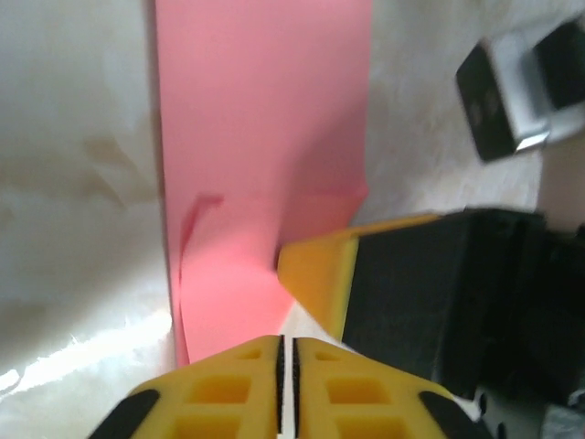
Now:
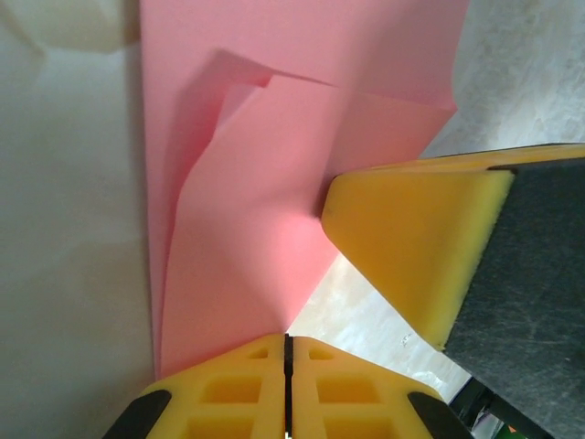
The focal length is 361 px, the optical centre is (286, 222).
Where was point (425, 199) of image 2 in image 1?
[326, 257]
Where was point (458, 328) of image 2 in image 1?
[348, 328]
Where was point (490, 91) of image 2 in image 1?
[406, 174]
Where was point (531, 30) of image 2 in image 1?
[431, 130]
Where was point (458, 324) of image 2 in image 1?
[347, 326]
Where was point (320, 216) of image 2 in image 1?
[279, 273]
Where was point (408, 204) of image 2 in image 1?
[319, 261]
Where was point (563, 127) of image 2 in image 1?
[498, 185]
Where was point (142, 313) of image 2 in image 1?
[169, 337]
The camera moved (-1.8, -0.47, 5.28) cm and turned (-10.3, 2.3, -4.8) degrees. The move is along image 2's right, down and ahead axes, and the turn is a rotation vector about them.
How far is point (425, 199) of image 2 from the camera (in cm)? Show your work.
Match in image 1: (326, 257)
Lens distortion: small
Corrected for the turn = (326, 257) rotated by (10.3, -2.3, 4.8) degrees = (311, 195)
Shift in x = 311 - 425 = -114 px
Pixels from centre = 311 - 286 = 25 px
Depth = (focal length * move right - pixels from centre * move ahead) / shift = (361 * (-1.8) - 25 * 5.28) / (-114) = (-649.8 - 132) / (-114) = -781.8 / (-114) = 6.9 cm
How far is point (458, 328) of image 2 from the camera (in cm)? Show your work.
Match in image 1: (348, 328)
Lens distortion: small
Corrected for the turn = (348, 328) rotated by (10.3, -2.3, 4.8) degrees = (325, 264)
Shift in x = 325 - 458 = -133 px
Pixels from centre = 325 - 286 = 39 px
Depth = (focal length * move right - pixels from centre * move ahead) / shift = (361 * (-1.8) - 39 * 5.28) / (-133) = (-649.8 - 205.92) / (-133) = -855.72 / (-133) = 6.4 cm
